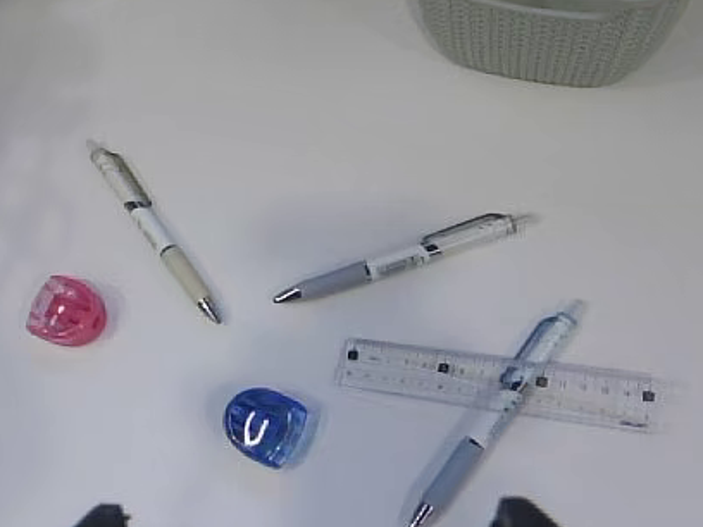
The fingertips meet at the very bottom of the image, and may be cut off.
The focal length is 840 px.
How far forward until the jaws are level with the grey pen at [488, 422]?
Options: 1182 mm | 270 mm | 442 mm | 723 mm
270 mm

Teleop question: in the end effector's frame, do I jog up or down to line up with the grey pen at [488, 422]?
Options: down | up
down

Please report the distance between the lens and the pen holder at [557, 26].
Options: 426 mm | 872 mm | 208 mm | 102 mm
426 mm

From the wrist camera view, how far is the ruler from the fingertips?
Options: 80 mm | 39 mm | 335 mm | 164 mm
335 mm

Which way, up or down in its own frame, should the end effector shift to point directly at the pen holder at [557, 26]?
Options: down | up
up

